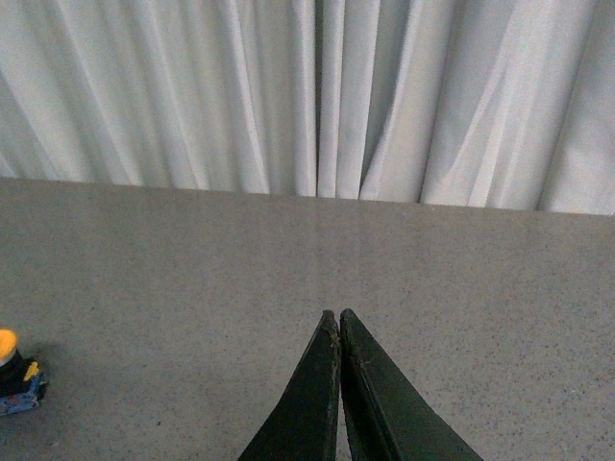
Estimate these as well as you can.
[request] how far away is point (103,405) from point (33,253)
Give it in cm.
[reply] about 31.9 cm
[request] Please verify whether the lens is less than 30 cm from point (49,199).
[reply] no
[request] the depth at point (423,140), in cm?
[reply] about 58.5 cm
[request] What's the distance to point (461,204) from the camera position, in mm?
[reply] about 606 mm
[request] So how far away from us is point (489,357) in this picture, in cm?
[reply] about 36.7 cm
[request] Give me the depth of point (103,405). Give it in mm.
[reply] about 341 mm
